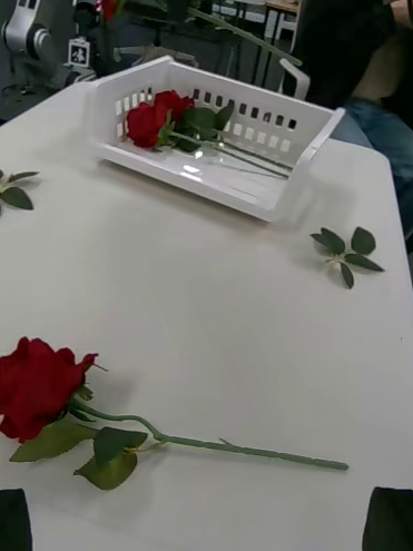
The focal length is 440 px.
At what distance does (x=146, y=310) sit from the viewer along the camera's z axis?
49.7cm

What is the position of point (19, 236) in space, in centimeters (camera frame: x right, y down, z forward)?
(-24.3, -5.1, 56.5)

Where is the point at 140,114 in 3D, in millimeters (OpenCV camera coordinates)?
(-112, -275, 746)

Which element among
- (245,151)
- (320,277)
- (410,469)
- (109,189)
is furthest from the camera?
(245,151)

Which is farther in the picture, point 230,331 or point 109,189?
point 109,189

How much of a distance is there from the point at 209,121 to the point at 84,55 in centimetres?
128.5

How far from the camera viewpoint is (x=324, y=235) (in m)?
0.653

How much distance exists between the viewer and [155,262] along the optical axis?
563 millimetres

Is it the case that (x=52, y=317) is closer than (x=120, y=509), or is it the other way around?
(x=120, y=509)

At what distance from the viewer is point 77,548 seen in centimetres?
30.7

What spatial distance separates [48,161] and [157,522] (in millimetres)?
587

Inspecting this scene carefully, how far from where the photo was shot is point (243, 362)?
1.513 ft

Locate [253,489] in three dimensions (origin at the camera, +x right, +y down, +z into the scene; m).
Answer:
(0.039, 0.179, 0.359)

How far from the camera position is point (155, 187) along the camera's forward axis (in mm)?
703

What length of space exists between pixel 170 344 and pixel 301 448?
6.52 inches

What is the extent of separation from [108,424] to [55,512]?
82 mm

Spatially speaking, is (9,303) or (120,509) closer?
(120,509)

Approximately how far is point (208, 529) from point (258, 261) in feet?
1.148

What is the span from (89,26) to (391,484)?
200.4 cm

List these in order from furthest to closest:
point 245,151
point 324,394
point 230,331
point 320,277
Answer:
point 245,151, point 320,277, point 230,331, point 324,394

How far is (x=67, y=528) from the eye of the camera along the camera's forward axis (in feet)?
1.037

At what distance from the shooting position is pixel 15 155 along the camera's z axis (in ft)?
2.358

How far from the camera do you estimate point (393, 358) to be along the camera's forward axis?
49.8 cm
